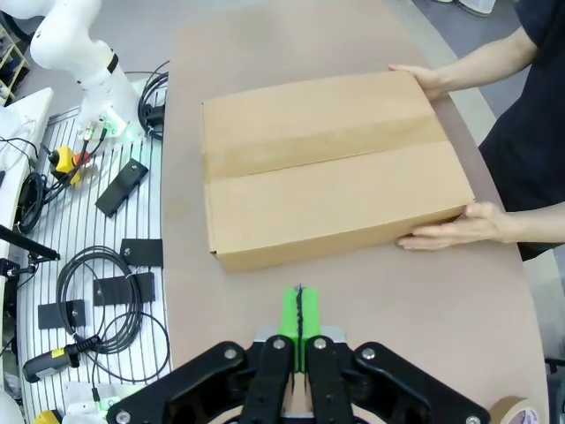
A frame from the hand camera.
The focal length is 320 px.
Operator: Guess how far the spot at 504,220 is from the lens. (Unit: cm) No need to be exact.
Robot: I'd say 37 cm.
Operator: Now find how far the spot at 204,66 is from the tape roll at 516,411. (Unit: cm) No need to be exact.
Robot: The distance is about 87 cm.
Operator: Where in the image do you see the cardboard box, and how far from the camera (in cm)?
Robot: 328,163, 40 cm
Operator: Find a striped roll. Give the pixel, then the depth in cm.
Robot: There isn't a striped roll in this view.
